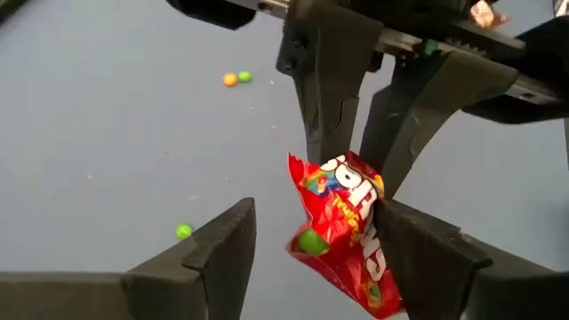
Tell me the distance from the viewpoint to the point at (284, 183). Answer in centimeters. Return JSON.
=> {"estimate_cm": 28.9}
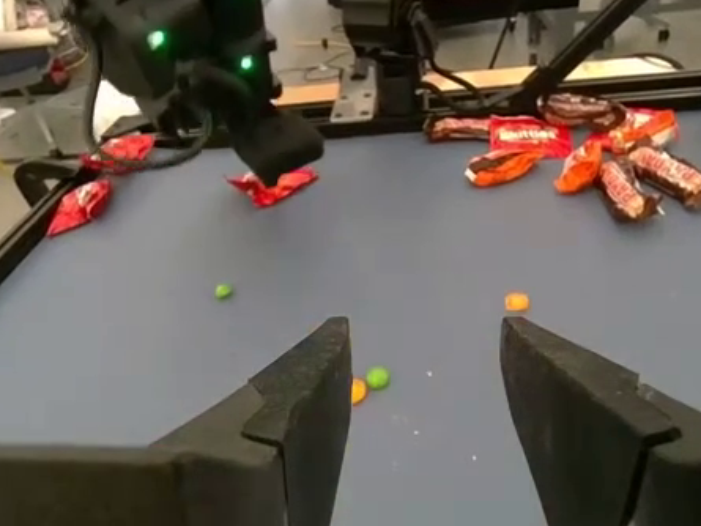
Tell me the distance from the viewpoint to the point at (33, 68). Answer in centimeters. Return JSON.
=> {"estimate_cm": 264.4}
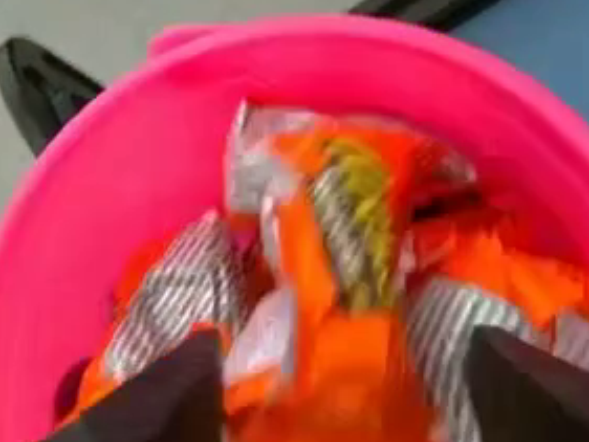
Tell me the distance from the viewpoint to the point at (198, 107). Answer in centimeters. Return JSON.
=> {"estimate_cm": 15.1}
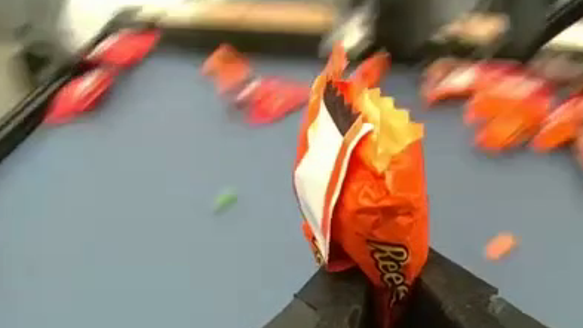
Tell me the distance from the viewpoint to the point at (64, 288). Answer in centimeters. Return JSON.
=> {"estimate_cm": 35.5}
